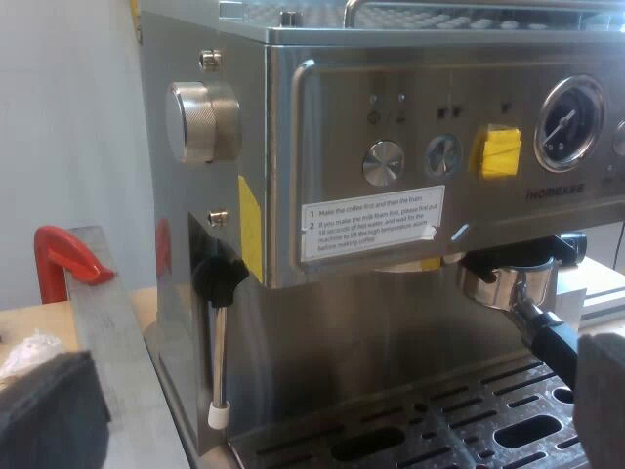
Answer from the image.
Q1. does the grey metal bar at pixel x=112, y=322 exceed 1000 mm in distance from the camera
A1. No

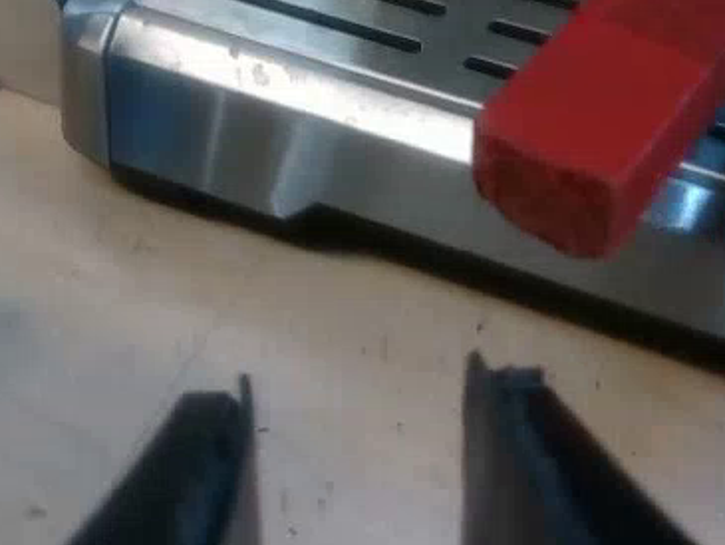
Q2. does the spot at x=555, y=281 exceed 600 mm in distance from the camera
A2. No

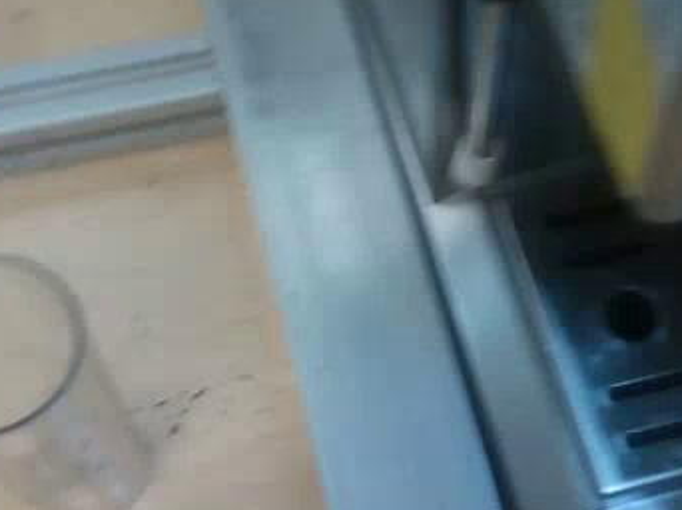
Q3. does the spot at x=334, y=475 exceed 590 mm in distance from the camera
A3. No

